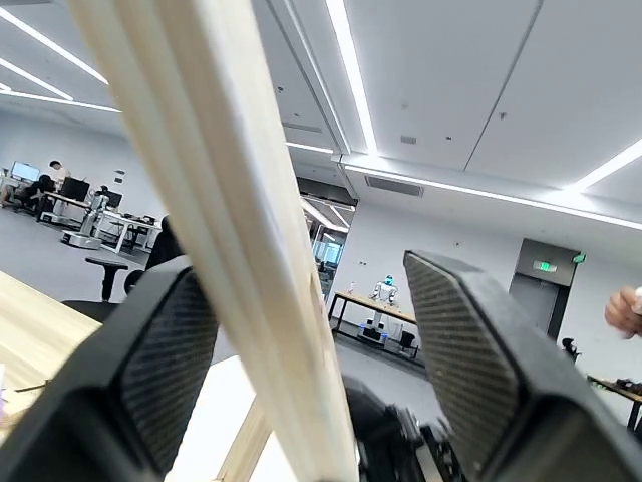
[request] Let me know the depth of the spot at pixel 463,404. Measure in cm. Round it.
[reply] Looks like 6 cm.
[request] Give the depth of the spot at pixel 416,299 relative to the camera. Measure in cm. Round it.
[reply] I'd estimate 9 cm.
[request] What's the length of the vector from the spot at pixel 168,363 to the spot at pixel 181,276 (cm)? Round it.
[reply] Best guess: 2 cm.
